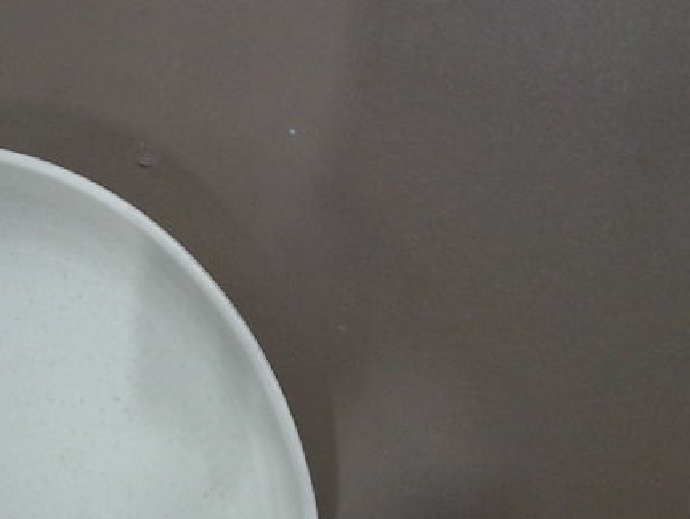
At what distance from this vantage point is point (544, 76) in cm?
18.1

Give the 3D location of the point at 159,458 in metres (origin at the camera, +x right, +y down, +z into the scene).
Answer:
(-0.050, 0.053, 0.200)

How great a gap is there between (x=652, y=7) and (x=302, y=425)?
0.134 m

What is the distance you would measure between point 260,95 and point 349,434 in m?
0.092

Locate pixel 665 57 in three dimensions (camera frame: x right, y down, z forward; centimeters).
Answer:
(7.5, -4.8, 17.6)

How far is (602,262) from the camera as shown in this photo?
0.182 meters

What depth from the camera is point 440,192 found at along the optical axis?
187mm

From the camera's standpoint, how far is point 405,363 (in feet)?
0.628

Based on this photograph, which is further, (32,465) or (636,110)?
(32,465)

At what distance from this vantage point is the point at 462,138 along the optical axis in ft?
0.609

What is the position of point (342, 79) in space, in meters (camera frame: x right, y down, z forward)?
(-0.001, -0.046, 0.190)

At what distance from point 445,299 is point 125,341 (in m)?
0.086

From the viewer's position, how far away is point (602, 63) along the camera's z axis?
0.179 meters

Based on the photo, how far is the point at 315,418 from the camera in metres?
0.196

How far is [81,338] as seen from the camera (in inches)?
7.96

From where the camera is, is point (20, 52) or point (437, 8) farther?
point (20, 52)

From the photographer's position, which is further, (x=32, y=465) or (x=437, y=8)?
(x=32, y=465)

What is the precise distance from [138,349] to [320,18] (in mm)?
100

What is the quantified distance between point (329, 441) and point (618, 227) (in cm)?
9.0

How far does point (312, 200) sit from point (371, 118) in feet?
0.086

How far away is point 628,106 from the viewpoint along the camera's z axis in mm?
179
